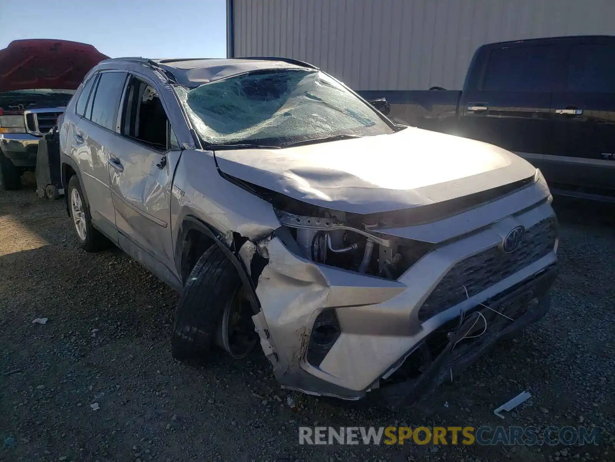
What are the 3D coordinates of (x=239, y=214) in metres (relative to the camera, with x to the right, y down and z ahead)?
(-0.32, -0.08, 2.37)

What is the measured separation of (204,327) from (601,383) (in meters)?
2.21

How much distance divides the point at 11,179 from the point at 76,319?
567 centimetres

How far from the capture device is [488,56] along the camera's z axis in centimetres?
608

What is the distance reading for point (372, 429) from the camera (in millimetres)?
2471

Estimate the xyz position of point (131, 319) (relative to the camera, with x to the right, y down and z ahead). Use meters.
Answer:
(-1.29, 0.65, 3.64)

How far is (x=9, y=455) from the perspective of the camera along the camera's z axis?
2357 millimetres

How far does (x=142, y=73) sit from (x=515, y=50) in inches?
174

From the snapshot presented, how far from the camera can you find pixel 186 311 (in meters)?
2.69

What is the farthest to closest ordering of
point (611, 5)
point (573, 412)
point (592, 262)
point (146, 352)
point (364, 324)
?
point (611, 5) → point (592, 262) → point (146, 352) → point (573, 412) → point (364, 324)

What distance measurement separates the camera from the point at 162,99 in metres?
3.20

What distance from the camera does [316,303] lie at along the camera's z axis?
207 cm

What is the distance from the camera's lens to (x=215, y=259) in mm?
2637

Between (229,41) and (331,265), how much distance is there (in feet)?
46.3

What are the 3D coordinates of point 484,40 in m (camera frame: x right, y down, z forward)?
(3.11, -3.34, 8.74)

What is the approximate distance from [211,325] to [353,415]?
89cm

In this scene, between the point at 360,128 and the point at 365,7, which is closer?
the point at 360,128

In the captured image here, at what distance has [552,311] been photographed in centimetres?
355

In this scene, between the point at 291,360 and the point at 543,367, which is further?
the point at 543,367

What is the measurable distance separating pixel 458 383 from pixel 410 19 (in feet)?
28.5

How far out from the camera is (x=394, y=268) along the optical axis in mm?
2199

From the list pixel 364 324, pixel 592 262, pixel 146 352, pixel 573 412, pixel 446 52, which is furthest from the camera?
pixel 446 52

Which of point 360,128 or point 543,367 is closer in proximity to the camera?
point 543,367
